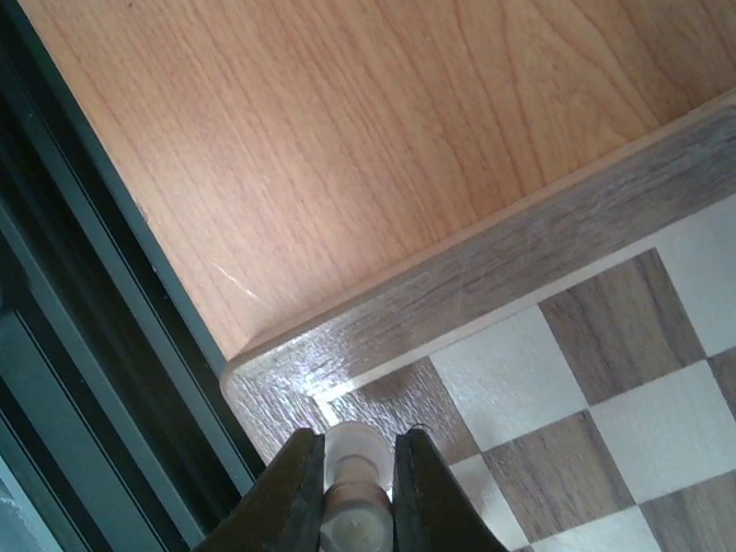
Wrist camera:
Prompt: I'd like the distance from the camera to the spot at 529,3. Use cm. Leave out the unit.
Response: 13.4

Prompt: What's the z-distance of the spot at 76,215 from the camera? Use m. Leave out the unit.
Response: 0.180

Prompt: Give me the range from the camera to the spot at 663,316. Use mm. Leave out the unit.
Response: 120

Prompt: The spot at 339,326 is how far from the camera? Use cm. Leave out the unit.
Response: 13.0

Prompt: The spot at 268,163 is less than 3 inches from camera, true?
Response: No

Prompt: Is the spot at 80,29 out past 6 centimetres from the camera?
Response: Yes

